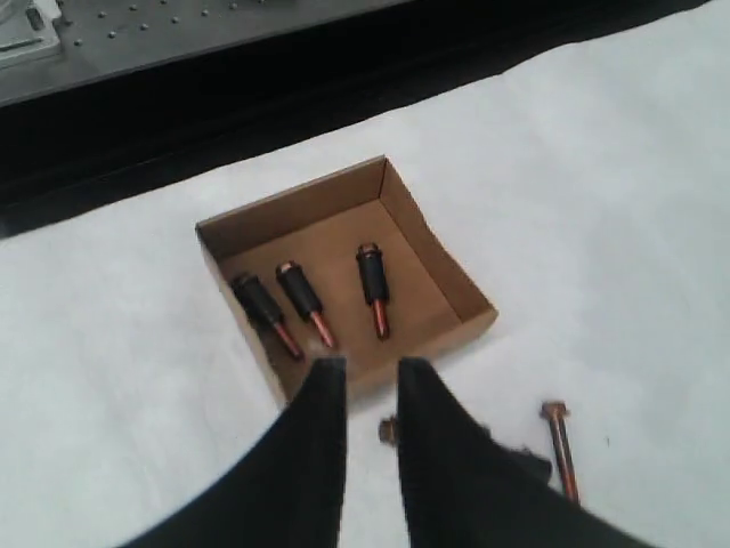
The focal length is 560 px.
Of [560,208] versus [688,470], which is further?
[560,208]

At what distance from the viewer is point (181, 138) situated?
0.429m

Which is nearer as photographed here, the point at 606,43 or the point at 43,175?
the point at 43,175

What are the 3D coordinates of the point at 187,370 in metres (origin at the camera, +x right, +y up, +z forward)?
(-0.116, -0.079, 0.368)

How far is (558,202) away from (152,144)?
0.332 meters

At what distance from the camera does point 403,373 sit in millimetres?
107

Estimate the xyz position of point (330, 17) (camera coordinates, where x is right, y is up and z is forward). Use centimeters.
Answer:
(-3.0, 19.3, 47.0)

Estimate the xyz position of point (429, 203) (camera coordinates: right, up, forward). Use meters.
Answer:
(0.052, 0.037, 0.459)

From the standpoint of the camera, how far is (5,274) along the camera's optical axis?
384mm

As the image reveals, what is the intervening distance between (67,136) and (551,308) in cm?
37.8

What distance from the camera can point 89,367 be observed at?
36.2 centimetres

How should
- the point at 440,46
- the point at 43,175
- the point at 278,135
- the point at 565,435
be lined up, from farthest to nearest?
the point at 440,46 > the point at 278,135 > the point at 43,175 > the point at 565,435

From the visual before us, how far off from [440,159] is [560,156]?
10.9cm

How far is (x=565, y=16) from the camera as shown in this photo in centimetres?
59.6

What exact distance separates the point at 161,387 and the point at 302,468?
31.5 centimetres

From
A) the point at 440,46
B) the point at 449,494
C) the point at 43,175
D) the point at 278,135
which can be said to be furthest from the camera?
the point at 440,46

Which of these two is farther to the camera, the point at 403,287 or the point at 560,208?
the point at 560,208

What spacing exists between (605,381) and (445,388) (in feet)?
1.133

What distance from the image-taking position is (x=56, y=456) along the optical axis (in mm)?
334

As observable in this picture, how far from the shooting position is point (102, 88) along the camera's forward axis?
40.9 cm

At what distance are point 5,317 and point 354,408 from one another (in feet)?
0.770

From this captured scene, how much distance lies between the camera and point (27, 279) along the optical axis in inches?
15.15

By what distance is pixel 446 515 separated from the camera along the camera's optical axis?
6.5 cm
